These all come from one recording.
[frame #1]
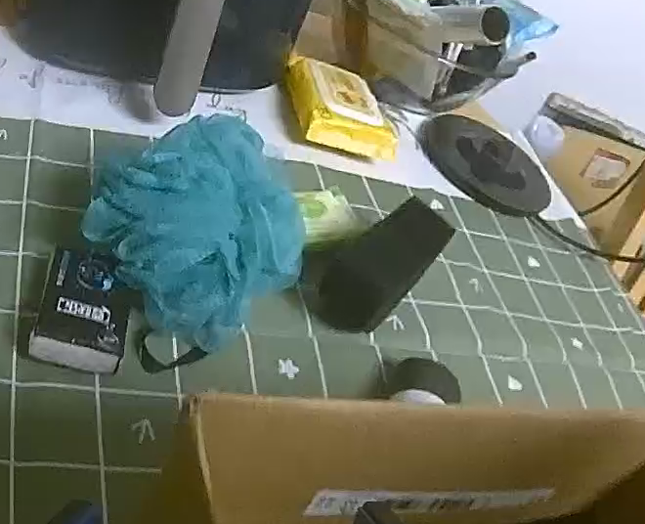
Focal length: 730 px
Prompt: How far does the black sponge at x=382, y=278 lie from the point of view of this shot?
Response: 46.0 centimeters

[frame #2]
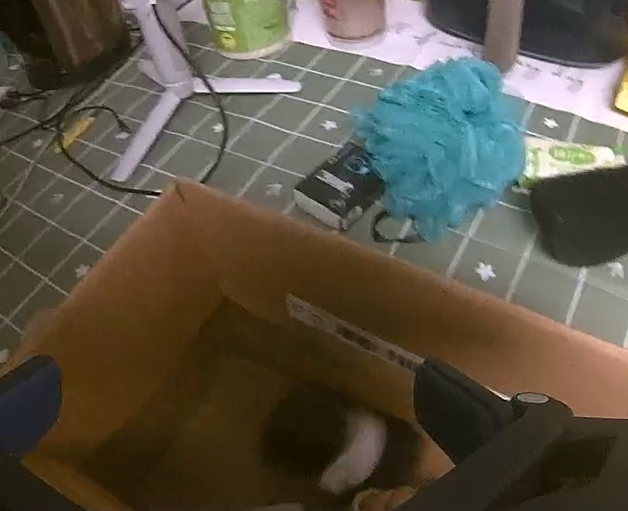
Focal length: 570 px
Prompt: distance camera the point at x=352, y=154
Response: 47.6 centimeters

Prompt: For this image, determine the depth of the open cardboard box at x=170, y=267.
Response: 28.6 centimeters

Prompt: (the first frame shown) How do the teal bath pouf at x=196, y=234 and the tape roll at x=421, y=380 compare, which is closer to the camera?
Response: the teal bath pouf

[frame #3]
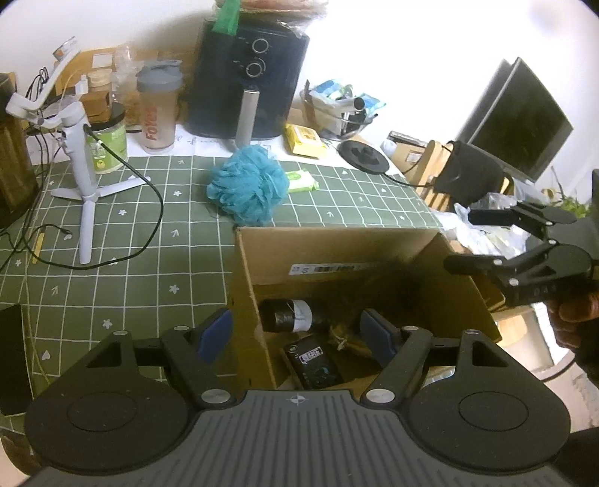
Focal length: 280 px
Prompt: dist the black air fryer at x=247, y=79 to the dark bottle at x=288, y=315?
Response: 46.8 centimeters

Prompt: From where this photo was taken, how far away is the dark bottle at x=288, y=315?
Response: 33.3 centimeters

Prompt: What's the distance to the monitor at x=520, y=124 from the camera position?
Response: 98.1 centimeters

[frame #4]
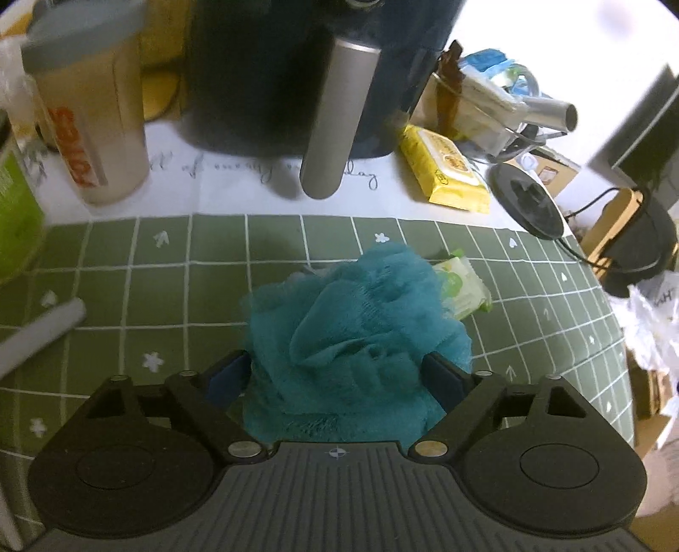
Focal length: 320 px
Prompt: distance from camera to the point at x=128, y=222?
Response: 21.9 centimeters

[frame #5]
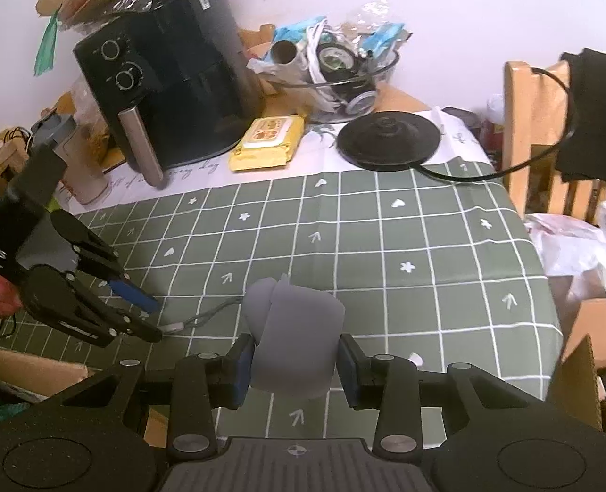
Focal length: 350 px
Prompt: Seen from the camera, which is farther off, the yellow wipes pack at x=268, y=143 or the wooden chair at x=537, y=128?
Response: the yellow wipes pack

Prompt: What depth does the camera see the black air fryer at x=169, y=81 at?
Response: 45.6 centimeters

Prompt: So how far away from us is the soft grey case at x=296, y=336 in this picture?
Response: 13.1 centimeters

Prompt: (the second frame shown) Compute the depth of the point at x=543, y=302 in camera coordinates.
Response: 40.1 centimeters

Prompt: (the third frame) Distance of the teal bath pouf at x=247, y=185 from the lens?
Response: 41.1 centimeters

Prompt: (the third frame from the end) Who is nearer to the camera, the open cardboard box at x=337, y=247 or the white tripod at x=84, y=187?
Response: the open cardboard box

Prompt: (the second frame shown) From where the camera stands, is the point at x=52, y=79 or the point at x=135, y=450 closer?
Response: the point at x=135, y=450

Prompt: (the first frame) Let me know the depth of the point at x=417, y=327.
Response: 53.7 centimeters

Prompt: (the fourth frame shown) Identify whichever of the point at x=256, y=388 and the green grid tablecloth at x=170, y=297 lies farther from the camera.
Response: the green grid tablecloth at x=170, y=297

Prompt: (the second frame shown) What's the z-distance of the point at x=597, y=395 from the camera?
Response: 21.5 centimeters

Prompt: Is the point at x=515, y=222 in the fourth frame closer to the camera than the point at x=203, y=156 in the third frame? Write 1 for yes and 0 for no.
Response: 1

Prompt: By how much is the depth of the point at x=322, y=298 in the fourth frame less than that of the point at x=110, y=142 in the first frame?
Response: 41.9 centimeters

